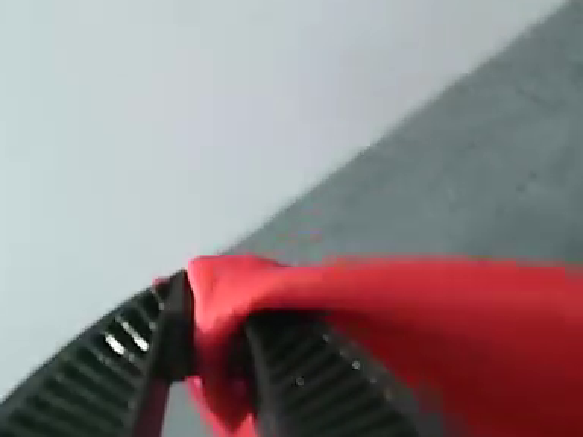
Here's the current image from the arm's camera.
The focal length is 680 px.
### Need the farther of point (220, 46) and point (157, 311) from the camera.
Point (220, 46)

### Need the farther of point (185, 173) and point (97, 35) from the camera.
Point (185, 173)

### Need the farther of point (167, 346) and point (369, 254) from the camera.
Point (369, 254)

### Give me the range from the camera to point (107, 102). Answer in mm.
368 millimeters

### What's the distance between point (97, 35) and point (157, 311)? Answer in mm.
261 millimeters

